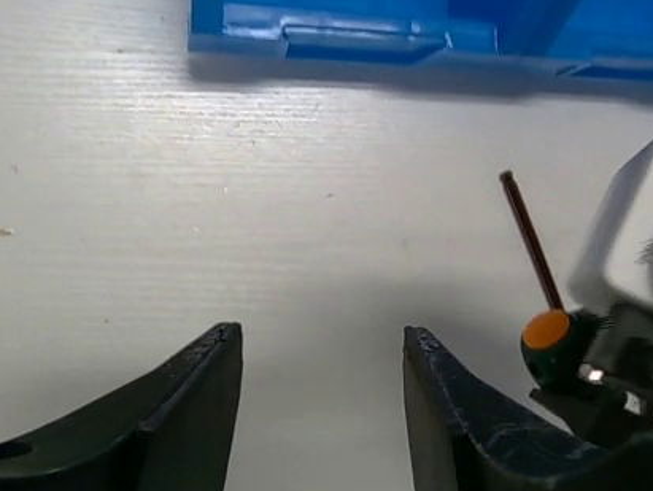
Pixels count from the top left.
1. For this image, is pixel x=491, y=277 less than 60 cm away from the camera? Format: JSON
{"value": true}
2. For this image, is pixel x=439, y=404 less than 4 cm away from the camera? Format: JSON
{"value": false}
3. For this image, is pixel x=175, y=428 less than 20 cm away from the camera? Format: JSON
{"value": true}
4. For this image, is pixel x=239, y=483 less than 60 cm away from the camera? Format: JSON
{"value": true}
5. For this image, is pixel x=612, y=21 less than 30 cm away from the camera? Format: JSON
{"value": false}
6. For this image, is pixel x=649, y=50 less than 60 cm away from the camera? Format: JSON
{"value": true}
